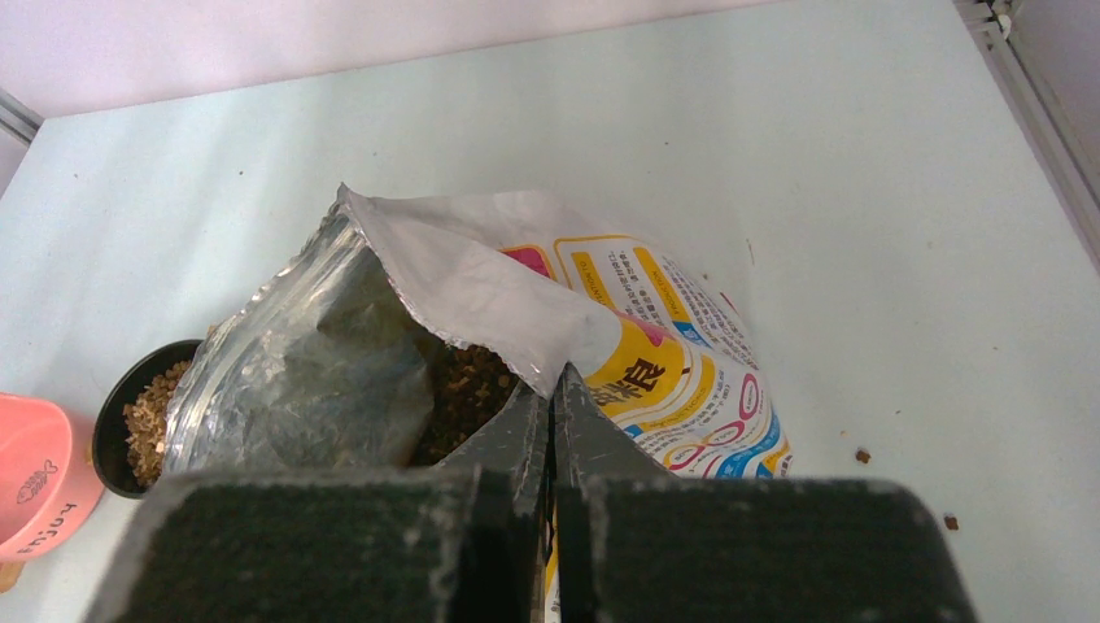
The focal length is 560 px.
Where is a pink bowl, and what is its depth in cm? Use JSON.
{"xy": [51, 487], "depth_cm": 45.5}
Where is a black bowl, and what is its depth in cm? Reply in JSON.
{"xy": [108, 441], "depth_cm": 44.2}
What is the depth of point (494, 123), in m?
0.593
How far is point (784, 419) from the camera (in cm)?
40.7
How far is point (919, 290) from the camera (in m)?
0.433
